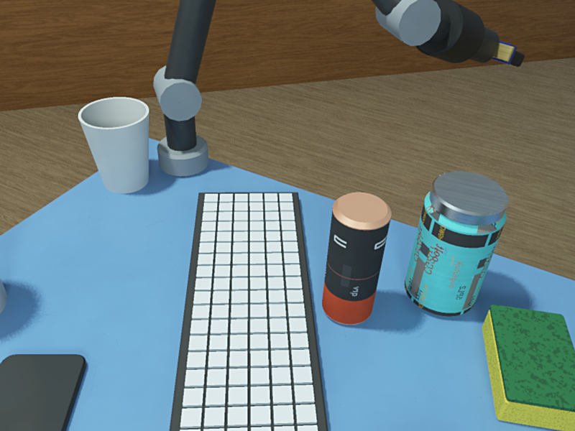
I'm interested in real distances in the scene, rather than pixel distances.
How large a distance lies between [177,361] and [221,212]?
217 millimetres

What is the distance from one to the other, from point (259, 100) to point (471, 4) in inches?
51.30

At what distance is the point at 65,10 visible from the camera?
2.358m

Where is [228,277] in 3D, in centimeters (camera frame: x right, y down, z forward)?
(-6.3, 6.6, 56.8)

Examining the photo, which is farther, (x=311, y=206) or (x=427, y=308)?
(x=311, y=206)

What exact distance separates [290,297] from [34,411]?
25.1 cm

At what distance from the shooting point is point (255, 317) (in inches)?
20.67

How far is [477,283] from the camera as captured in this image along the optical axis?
0.528 metres

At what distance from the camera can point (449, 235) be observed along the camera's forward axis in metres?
0.488

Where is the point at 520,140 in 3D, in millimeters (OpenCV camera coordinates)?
(1097, -354, 2508)

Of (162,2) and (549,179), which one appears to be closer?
(549,179)

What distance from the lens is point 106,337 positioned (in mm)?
519

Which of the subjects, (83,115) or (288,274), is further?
(83,115)

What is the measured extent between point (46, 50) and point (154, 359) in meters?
2.345

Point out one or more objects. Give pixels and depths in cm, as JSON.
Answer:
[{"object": "sponge", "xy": [530, 367], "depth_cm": 46.6}, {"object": "cup", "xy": [118, 144], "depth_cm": 64.7}]

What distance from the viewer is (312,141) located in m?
2.431

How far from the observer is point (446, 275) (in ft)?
1.689

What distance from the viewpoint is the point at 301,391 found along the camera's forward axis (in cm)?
46.0
